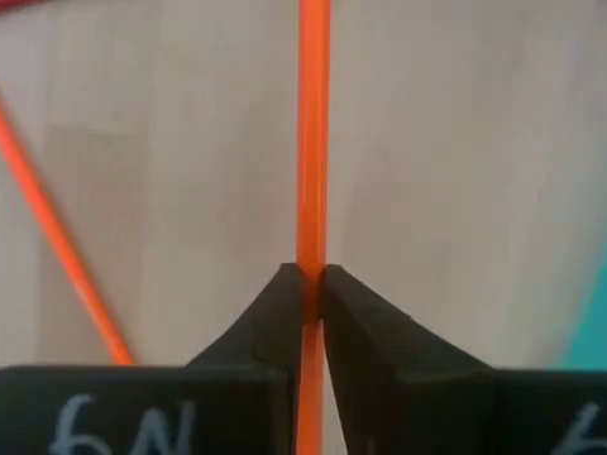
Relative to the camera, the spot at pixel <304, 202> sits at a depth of 10.3 cm.
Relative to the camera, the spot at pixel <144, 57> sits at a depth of 17.4 cm.
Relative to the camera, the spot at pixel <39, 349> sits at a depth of 19.0 cm.
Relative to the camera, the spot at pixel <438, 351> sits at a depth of 6.6 cm.
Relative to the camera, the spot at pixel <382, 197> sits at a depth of 20.1 cm.
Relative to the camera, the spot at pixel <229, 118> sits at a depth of 18.4 cm.
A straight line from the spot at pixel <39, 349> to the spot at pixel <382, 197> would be 18.2 cm long.
